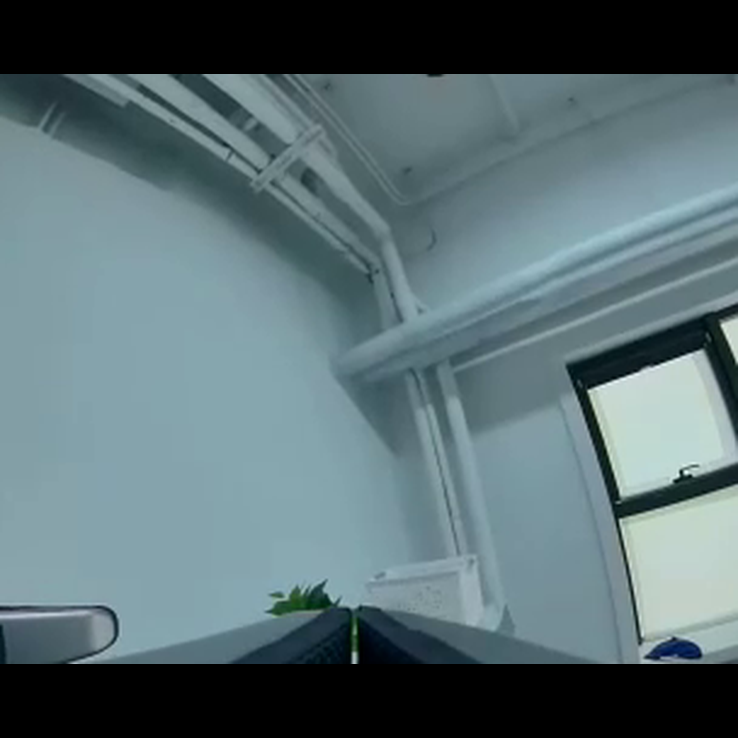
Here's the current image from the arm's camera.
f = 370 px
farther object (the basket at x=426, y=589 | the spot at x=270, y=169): The spot at x=270, y=169
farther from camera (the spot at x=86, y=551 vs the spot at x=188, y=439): The spot at x=188, y=439
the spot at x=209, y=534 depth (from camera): 104 centimeters
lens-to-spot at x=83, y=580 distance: 67 centimeters
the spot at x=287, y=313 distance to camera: 190 centimeters
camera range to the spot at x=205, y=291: 146 centimeters
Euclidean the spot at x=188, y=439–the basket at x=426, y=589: 93 centimeters
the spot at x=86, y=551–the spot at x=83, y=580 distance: 8 centimeters
